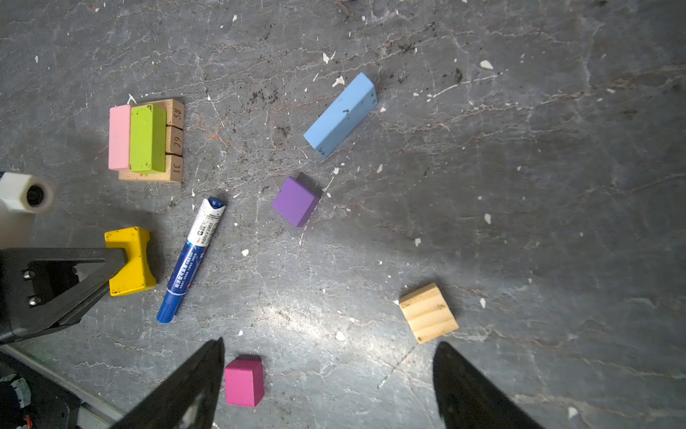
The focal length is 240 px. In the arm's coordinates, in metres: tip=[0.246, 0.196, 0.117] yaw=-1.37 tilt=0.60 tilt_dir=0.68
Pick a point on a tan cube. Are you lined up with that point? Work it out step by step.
Tan cube: at (425, 309)
Going straight down, the gripper lands at: (366, 288)
Error right in the picture ≈ 0.044 m
Error up in the picture ≈ -0.008 m
Picture right, in the arm's axes = (cos(yaw), sin(yaw)) = (cos(-1.37), sin(-1.37)) = (0.199, -0.980)
Picture up, in the arm's axes = (-sin(yaw), cos(yaw)) = (0.980, 0.199)
Move = error right * picture right + error up * picture up = 0.044 * (0.199, -0.980) + (-0.008) * (0.980, 0.199) = (0.001, -0.045) m
Target = tip + move = (0.246, 0.196) + (0.001, -0.045) = (0.247, 0.151) m
Length of the move = sqrt(0.001^2 + (-0.045)^2) = 0.045 m
Lined up (within 0.02 m)? 0.045 >= 0.02, so no
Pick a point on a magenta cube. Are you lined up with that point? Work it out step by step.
Magenta cube: at (244, 380)
Going straight down, the gripper lands at: (366, 288)
Error right in the picture ≈ -0.106 m
Error up in the picture ≈ -0.077 m
Picture right, in the arm's axes = (cos(yaw), sin(yaw)) = (cos(-1.37), sin(-1.37)) = (0.199, -0.980)
Picture up, in the arm's axes = (-sin(yaw), cos(yaw)) = (0.980, 0.199)
Move = error right * picture right + error up * picture up = -0.106 * (0.199, -0.980) + (-0.077) * (0.980, 0.199) = (-0.097, 0.089) m
Target = tip + move = (0.246, 0.196) + (-0.097, 0.089) = (0.149, 0.285) m
Length of the move = sqrt((-0.097)^2 + 0.089^2) = 0.132 m
Lined up (within 0.02 m)? 0.132 >= 0.02, so no
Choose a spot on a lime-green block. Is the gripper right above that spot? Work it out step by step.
Lime-green block: at (148, 117)
Going straight down, the gripper lands at: (366, 288)
Error right in the picture ≈ -0.201 m
Error up in the picture ≈ 0.148 m
Picture right, in the arm's axes = (cos(yaw), sin(yaw)) = (cos(-1.37), sin(-1.37)) = (0.199, -0.980)
Picture up, in the arm's axes = (-sin(yaw), cos(yaw)) = (0.980, 0.199)
Move = error right * picture right + error up * picture up = -0.201 * (0.199, -0.980) + 0.148 * (0.980, 0.199) = (0.105, 0.226) m
Target = tip + move = (0.246, 0.196) + (0.105, 0.226) = (0.351, 0.422) m
Length of the move = sqrt(0.105^2 + 0.226^2) = 0.249 m
Lined up (within 0.02 m)? 0.249 >= 0.02, so no
